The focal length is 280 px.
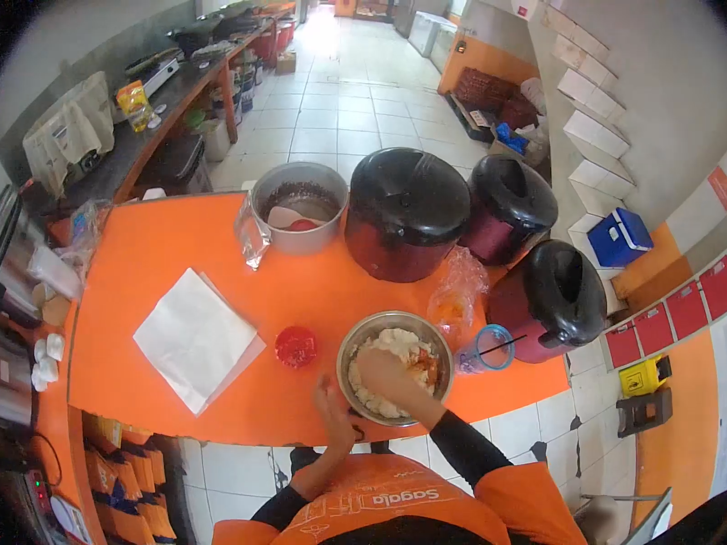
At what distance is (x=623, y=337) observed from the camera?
157.7 cm

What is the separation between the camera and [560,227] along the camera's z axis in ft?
5.710

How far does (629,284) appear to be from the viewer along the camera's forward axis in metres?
1.507

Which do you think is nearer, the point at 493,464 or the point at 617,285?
the point at 493,464

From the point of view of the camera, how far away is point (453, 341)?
0.628 meters

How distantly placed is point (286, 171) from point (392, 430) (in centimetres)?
75.6

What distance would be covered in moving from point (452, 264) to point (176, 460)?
1.442 m

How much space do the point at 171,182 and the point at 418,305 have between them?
152.5cm

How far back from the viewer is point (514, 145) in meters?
2.542

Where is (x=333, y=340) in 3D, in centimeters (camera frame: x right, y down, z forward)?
(-8.2, 18.3, 73.6)

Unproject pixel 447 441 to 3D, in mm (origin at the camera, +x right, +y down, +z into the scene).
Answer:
(123, 252, 346)

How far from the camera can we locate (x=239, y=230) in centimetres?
65.8

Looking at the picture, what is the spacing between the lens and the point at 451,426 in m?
0.351

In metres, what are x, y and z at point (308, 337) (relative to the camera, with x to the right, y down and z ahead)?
(-0.118, 0.138, 0.578)

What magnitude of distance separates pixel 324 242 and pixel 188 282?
1.204 ft

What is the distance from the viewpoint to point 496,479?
25.6cm

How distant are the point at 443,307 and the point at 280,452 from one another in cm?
108.2

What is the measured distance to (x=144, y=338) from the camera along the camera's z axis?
511mm

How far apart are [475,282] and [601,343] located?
2.024m
